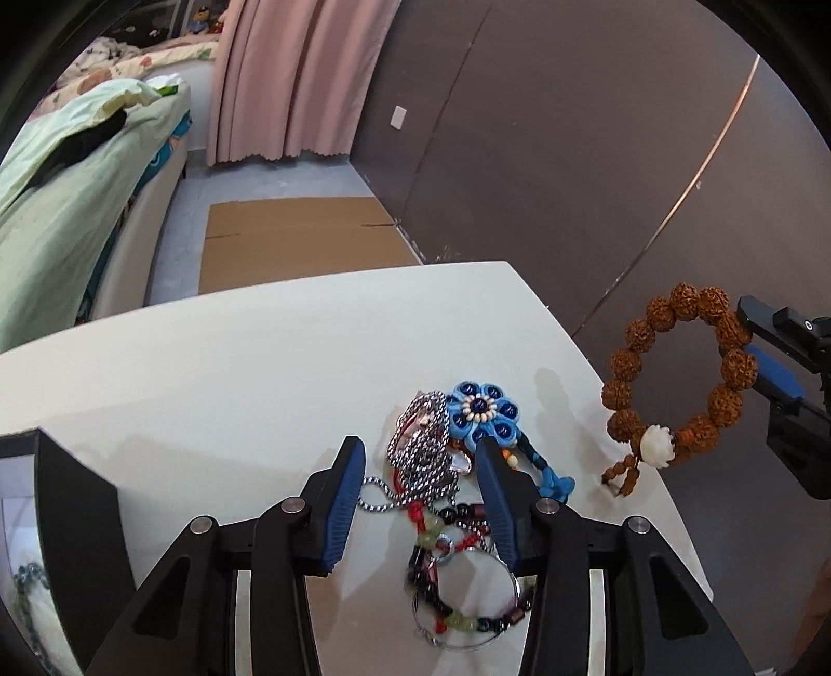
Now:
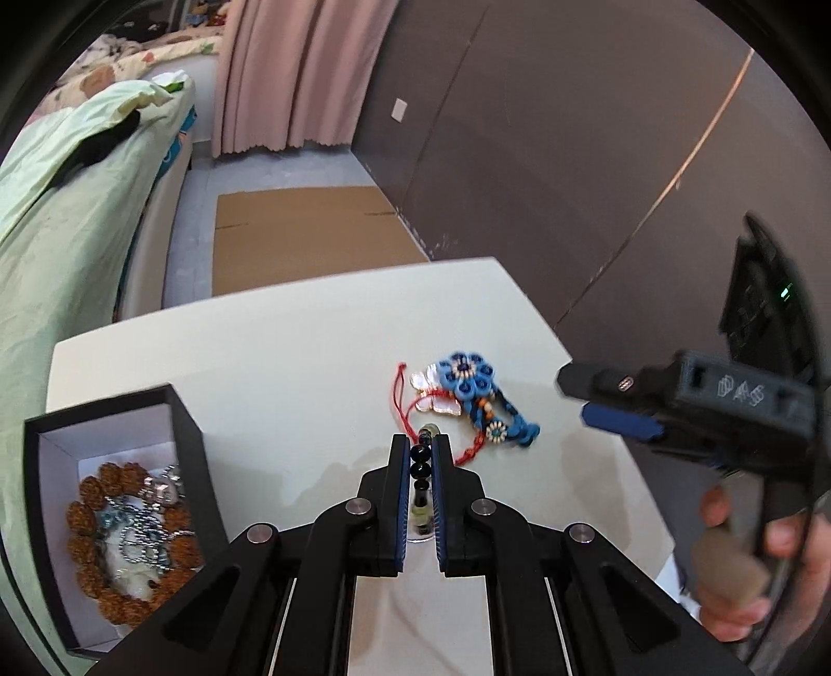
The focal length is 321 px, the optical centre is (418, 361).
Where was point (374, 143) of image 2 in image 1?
[372, 154]
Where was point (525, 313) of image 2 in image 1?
[549, 328]
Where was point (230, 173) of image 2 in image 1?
[224, 182]
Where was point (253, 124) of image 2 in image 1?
[249, 132]
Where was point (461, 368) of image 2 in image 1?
[475, 407]
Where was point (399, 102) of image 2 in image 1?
[398, 109]
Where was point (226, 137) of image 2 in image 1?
[221, 145]
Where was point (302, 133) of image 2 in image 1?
[299, 142]
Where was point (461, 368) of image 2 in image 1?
[476, 407]
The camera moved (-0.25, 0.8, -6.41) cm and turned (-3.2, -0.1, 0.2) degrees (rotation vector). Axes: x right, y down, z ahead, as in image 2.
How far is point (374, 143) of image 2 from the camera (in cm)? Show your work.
In image 1: (372, 154)
Lens distortion: too large to triangulate
Depth by eye ≈ 118.0 cm
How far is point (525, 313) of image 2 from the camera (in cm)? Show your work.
In image 1: (549, 328)
Lens distortion: too large to triangulate
Depth by eye ≈ 29.7 cm
